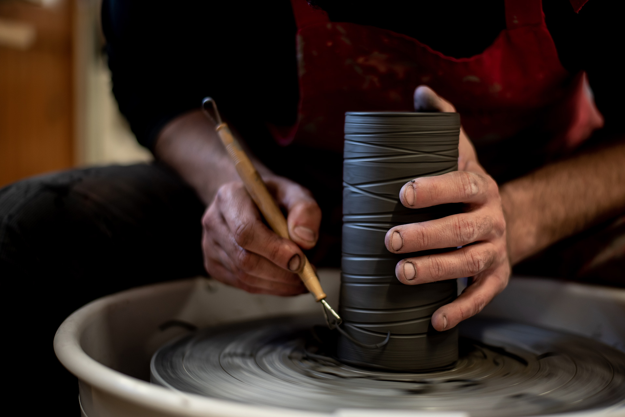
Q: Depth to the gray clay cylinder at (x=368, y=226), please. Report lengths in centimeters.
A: 53.3 centimeters.
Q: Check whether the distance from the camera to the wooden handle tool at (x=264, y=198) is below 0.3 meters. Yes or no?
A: No.
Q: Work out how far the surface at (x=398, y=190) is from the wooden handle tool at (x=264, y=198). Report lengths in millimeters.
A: 107 millimeters.
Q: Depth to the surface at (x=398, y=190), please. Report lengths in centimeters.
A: 52.4 centimeters.
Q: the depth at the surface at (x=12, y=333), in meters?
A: 0.616 meters.
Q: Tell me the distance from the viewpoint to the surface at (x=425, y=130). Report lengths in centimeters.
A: 52.1 centimeters.
